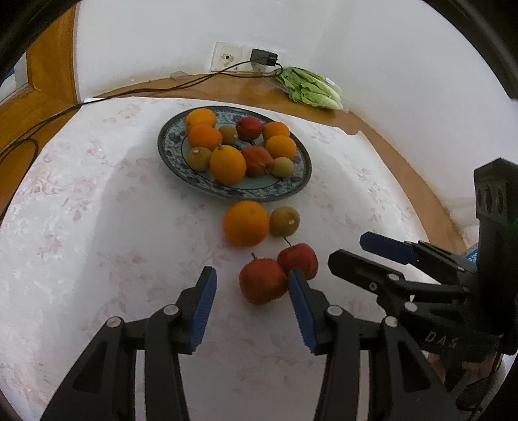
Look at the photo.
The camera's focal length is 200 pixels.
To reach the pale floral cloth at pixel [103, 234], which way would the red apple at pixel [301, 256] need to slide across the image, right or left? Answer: left
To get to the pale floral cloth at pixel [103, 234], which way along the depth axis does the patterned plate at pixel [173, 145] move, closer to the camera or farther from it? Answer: closer
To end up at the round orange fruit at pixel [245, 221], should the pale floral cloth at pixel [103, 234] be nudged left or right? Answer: right
